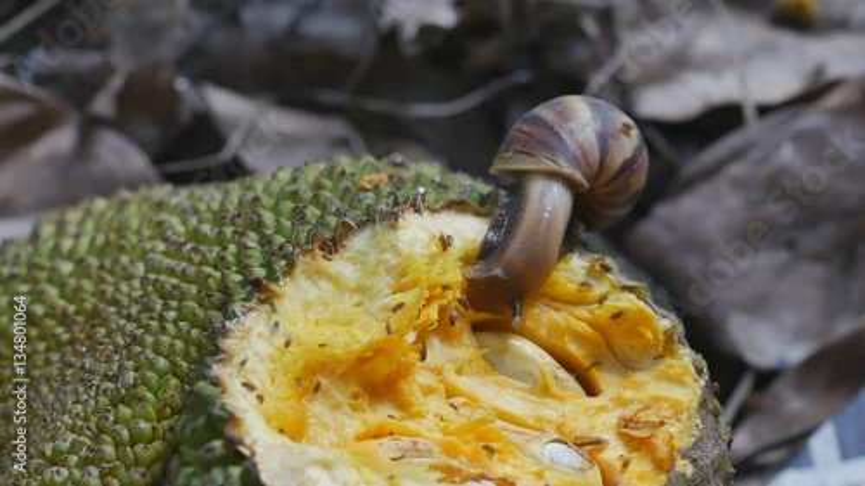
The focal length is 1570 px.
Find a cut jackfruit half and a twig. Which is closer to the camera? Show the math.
Cut jackfruit half: pixel (455, 370), depth ≈ 37.7 cm
Twig: pixel (422, 106), depth ≈ 60.2 cm
Compare the depths: 37.7 < 60.2
Answer: cut jackfruit half
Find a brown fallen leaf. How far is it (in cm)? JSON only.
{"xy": [277, 132], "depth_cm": 58.2}
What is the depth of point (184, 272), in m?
0.401
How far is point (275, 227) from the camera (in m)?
0.397
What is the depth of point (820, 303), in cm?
54.5
